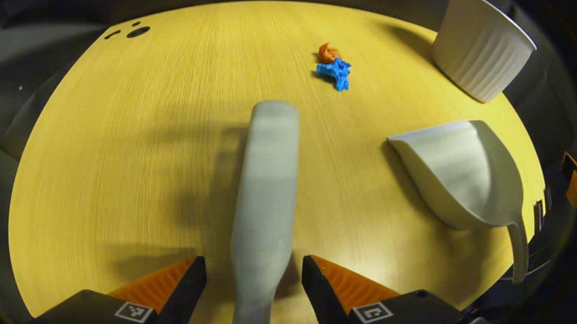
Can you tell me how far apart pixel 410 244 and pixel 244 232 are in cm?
16.7

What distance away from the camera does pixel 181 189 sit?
16.7 cm

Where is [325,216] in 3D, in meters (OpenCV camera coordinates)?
(0.032, 0.051, 0.177)

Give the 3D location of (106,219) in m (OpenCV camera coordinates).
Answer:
(-0.163, 0.061, 0.141)

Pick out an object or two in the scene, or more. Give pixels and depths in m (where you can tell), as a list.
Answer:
- round yellow wood-grain tabletop (120, 185): 0.158 m
- small pale grey plastic broom (264, 200)

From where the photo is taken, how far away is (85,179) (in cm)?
15.2

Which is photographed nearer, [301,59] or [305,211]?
[305,211]

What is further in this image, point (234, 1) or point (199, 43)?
point (234, 1)

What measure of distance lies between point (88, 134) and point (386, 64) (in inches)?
16.99

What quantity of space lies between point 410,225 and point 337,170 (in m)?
0.099

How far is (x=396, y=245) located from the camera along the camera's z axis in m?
0.173

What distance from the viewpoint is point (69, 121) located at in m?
0.177

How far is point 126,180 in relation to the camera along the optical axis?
162 mm

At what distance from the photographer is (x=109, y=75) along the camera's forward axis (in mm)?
219

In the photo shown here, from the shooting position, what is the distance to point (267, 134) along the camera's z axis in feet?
0.430

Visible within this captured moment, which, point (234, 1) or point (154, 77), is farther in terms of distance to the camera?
point (234, 1)

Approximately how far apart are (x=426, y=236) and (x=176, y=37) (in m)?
0.460

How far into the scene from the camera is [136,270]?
0.418 feet
